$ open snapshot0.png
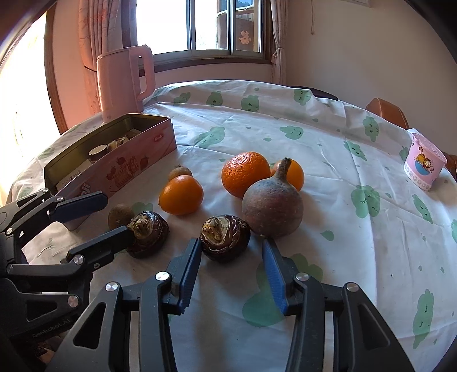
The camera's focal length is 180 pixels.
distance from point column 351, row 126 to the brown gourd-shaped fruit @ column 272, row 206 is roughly 33.2 cm
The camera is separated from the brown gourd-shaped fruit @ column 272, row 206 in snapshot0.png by 10.9 cm.
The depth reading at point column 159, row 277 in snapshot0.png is 7.2 cm.
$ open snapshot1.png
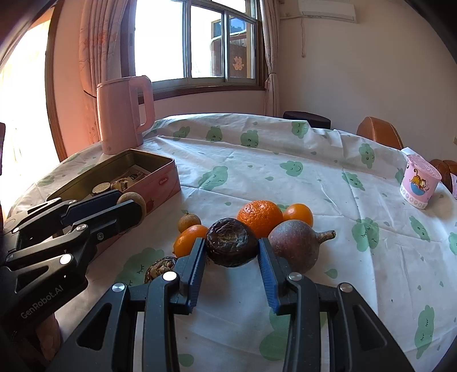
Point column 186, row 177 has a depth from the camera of 28.4 cm.
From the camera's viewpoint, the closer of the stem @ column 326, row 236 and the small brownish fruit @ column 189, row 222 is the stem.
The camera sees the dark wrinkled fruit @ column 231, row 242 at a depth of 10.9 cm.
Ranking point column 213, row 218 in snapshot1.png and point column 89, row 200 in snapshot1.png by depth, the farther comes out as point column 213, row 218 in snapshot1.png.
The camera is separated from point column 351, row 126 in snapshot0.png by 28.7 cm.
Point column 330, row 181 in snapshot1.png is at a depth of 27.3 cm.
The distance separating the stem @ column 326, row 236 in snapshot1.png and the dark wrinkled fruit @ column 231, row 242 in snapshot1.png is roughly 7.9 cm.
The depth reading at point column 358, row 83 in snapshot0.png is 139.1 cm.
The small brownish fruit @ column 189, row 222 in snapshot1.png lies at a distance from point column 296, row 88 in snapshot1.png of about 254.9 cm.
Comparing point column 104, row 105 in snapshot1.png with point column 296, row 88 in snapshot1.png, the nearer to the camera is point column 104, row 105 in snapshot1.png.
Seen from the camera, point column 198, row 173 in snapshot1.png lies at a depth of 29.2 cm.
